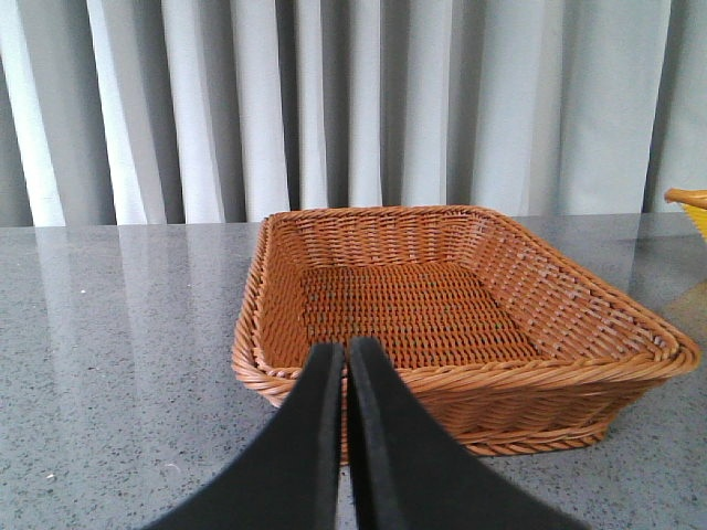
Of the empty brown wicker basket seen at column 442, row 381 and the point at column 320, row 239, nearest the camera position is the empty brown wicker basket seen at column 442, row 381.
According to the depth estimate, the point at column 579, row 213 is 77.9 cm from the camera.
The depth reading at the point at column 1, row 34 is 65.7 cm.
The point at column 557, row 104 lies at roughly 73.0 cm from the camera.
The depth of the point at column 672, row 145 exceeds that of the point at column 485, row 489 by 67.7 cm.
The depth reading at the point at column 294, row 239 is 54.2 cm.
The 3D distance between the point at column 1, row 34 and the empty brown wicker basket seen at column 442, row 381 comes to 69.3 cm.
